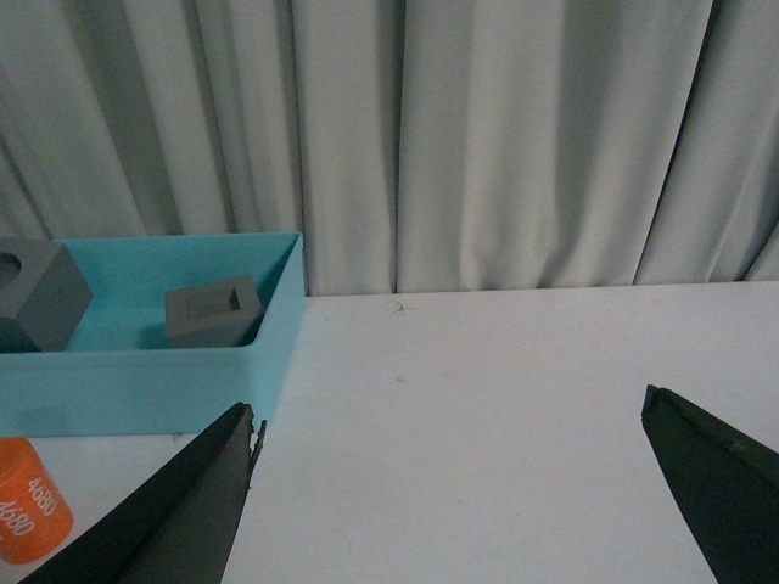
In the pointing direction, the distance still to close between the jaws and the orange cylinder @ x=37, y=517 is 5.4 in.
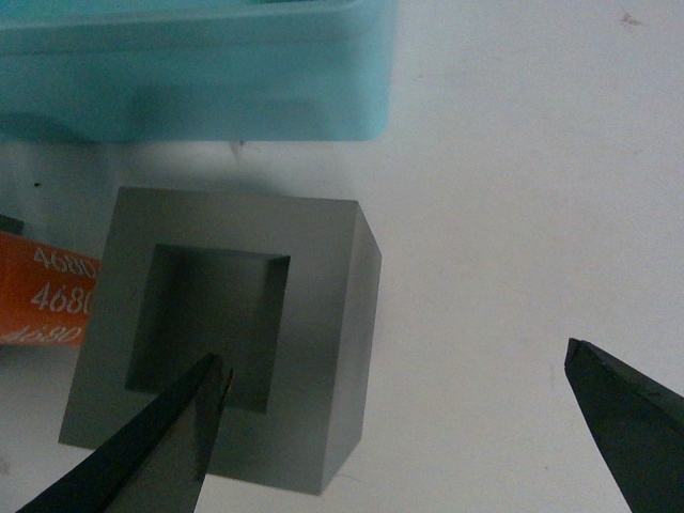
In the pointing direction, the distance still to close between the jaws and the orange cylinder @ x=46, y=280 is 2.8 in.
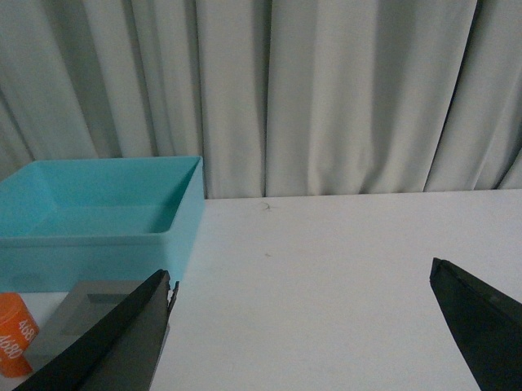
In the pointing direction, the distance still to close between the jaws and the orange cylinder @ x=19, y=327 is 5.5 in.
